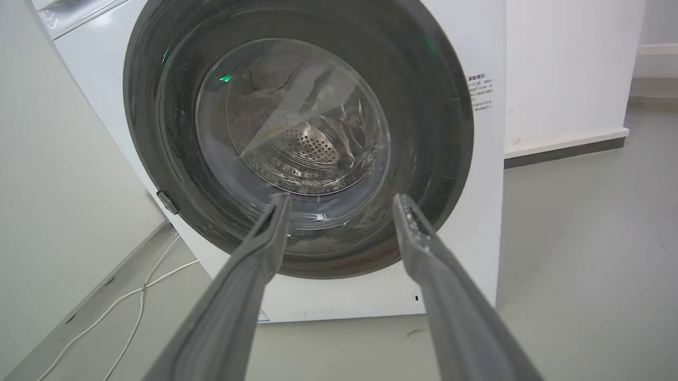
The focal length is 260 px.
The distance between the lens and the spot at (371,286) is 55.7 cm.
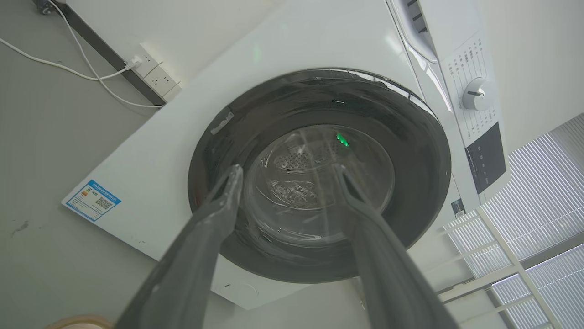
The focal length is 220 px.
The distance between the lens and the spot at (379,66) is 33.8 cm.
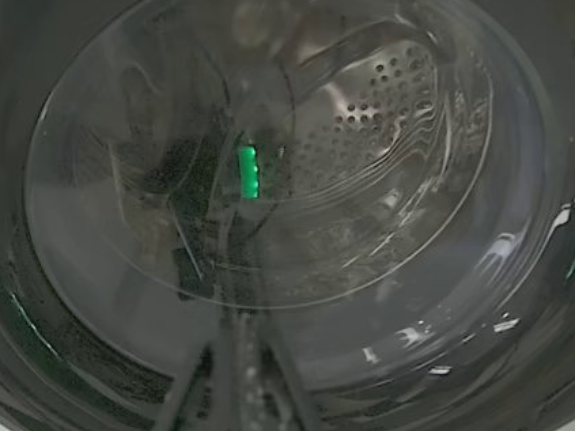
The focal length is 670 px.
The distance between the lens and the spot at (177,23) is 35.3 cm.
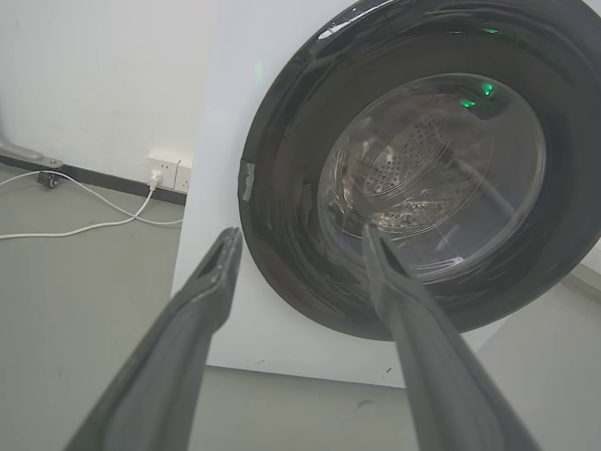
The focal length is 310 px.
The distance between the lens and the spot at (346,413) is 63.1 cm.
